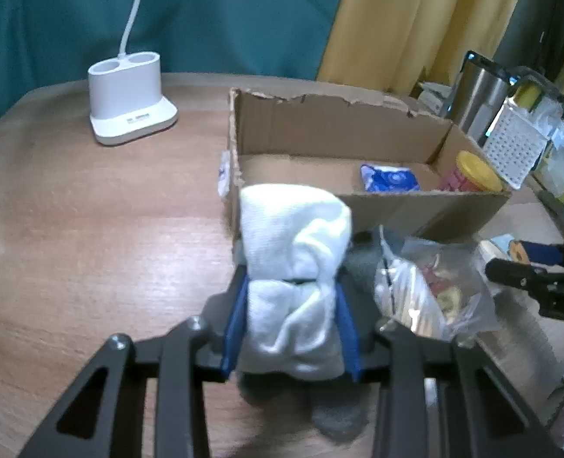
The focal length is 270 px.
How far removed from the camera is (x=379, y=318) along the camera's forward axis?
82 mm

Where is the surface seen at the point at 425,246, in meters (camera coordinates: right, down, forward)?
(0.095, 0.013, 0.159)

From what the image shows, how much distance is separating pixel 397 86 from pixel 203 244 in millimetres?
539

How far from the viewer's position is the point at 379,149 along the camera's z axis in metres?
0.264

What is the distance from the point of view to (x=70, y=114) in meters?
0.257

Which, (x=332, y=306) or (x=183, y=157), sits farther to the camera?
(x=183, y=157)

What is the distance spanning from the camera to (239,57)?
38.7 centimetres

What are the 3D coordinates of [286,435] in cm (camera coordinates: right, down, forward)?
(0.1, 10.9, 10.9)

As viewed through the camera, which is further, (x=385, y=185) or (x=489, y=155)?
(x=489, y=155)

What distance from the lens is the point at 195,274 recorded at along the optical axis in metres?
0.164

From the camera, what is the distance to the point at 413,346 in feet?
0.217

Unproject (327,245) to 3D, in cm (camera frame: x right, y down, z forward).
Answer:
(1.8, 0.7, 10.5)

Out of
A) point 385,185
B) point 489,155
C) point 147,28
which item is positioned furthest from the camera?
point 489,155

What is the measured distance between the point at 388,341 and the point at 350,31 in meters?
0.489

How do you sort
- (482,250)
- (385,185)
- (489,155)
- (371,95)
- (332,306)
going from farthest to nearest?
(371,95) → (489,155) → (385,185) → (482,250) → (332,306)

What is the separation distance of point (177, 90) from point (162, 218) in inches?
10.13

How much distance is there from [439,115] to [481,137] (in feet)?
0.464

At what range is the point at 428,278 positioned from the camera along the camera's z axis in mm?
154

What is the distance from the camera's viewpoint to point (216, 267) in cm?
17.0

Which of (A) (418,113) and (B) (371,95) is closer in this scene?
(A) (418,113)

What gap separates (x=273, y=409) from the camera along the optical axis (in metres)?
0.118

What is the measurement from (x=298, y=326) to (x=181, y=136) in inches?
9.37

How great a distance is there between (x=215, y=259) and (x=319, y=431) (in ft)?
0.413
